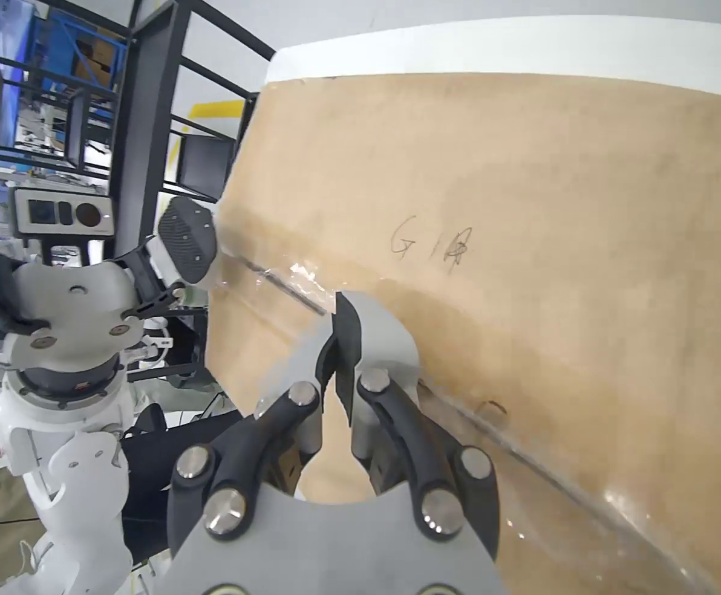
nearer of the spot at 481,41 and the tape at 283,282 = tape at 283,282
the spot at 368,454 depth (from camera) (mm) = 80
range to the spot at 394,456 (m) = 0.074
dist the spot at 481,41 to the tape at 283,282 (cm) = 30.6
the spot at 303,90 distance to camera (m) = 0.183
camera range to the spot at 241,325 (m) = 0.209
